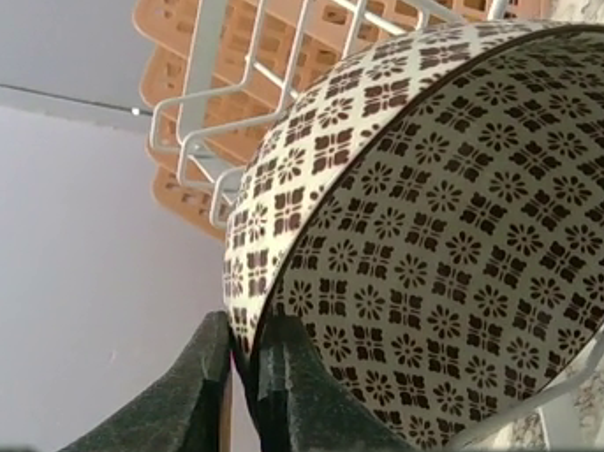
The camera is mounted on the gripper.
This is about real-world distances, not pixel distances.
[request] Give me the direct distance from the spot at <120, 196> to the spot at <44, 92>. Round it.
[reply] 0.15 m.
[request] Where along the depth axis is the spot at <189, 106>, counting from the camera? Round it.
[reply] 0.37 m.
[request] Between the spot at <384, 171> and the spot at <189, 106>, what's the distance? Round it.
[reply] 0.21 m.
[request] How far back from the lens is the spot at <120, 196>? Round it.
[reply] 0.71 m.
[request] I need to know if the spot at <287, 217> is closer than 0.057 m to the camera.
[reply] No.
